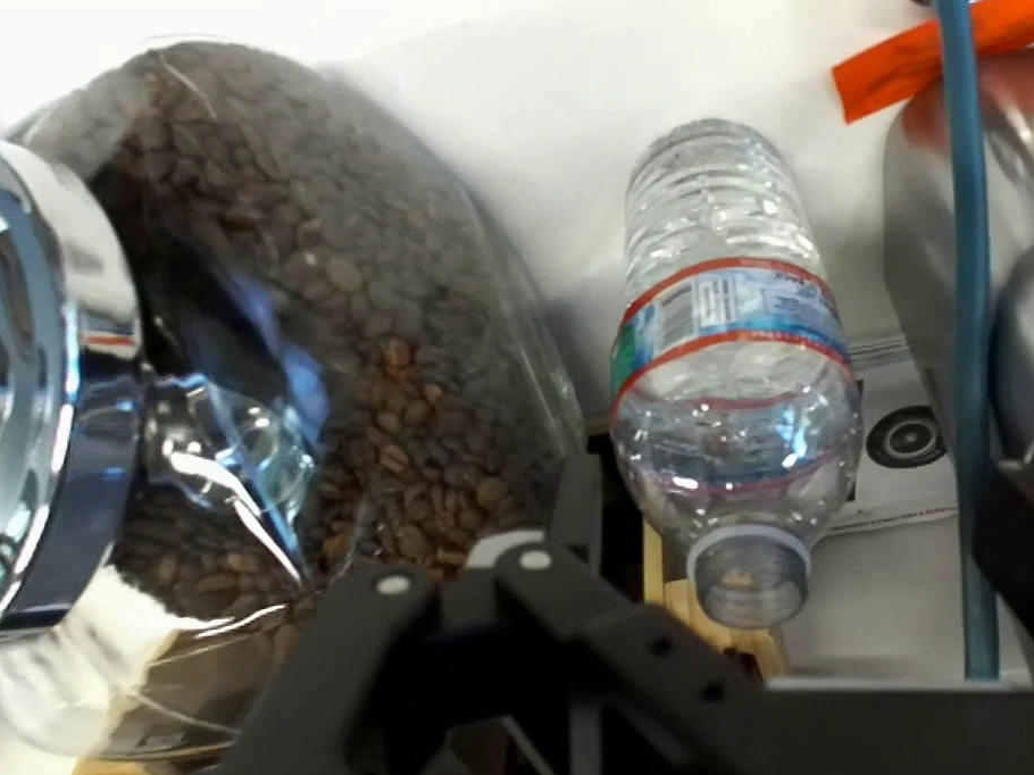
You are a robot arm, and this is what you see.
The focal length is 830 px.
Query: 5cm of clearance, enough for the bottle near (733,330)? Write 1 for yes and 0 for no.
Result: 0
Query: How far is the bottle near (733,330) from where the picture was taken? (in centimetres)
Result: 21.7cm
